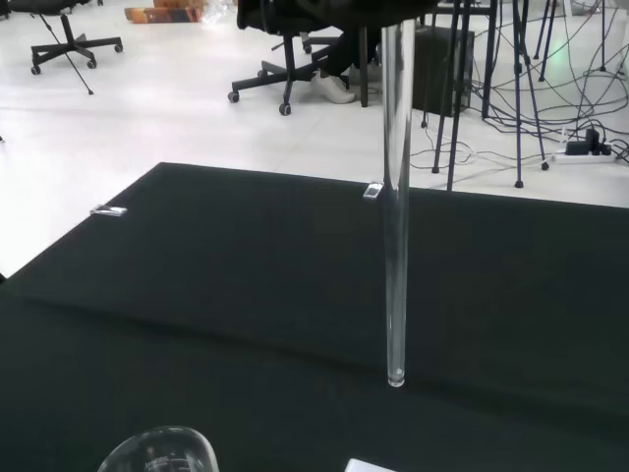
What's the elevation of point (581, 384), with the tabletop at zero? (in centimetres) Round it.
0 centimeters
